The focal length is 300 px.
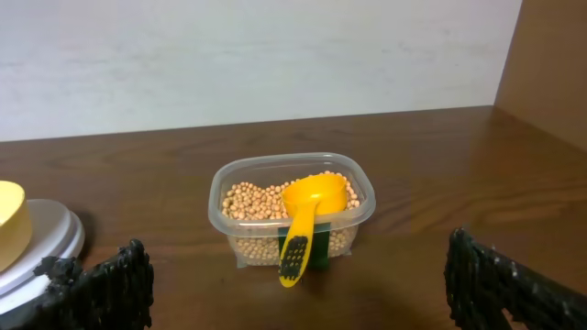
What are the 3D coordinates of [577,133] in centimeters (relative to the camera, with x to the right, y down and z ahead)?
(48.9, -5.1, 50.3)

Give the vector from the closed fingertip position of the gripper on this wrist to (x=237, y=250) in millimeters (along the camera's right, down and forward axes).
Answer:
(-51, 48, 188)

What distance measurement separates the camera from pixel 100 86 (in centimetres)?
54.2

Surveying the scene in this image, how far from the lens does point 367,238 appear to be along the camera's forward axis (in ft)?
1.094

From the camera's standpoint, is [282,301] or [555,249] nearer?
[282,301]

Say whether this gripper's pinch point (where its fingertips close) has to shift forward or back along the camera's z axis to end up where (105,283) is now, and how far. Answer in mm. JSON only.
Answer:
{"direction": "back", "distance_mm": 18}

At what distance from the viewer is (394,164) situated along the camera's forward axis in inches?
18.35

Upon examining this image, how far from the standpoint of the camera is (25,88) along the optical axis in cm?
52.5

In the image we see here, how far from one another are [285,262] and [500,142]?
504 millimetres

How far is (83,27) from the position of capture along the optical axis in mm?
492

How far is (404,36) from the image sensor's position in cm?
57.5

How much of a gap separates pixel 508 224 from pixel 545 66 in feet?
1.282

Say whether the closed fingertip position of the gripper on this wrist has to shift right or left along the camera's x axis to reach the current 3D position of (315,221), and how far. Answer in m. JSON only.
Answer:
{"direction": "right", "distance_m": 0.021}

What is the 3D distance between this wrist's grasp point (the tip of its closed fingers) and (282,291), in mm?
203

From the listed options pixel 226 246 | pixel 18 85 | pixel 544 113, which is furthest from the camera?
pixel 544 113

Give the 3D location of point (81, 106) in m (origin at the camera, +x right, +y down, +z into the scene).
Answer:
(-0.394, -0.107, 0.555)

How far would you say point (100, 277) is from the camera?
3.03 inches

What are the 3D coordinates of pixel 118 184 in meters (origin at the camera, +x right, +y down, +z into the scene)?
(-0.254, 0.031, 0.436)

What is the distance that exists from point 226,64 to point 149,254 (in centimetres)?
36.8

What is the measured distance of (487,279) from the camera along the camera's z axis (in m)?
0.072

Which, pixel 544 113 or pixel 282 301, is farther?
pixel 544 113

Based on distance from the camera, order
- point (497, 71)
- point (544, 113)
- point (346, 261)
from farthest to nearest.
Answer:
point (497, 71) > point (544, 113) > point (346, 261)

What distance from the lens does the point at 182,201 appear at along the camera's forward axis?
39.9 cm

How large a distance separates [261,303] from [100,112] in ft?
1.649

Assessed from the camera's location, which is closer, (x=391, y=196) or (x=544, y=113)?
(x=391, y=196)

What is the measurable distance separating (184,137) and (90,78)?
193mm

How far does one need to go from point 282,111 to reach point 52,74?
1.367ft
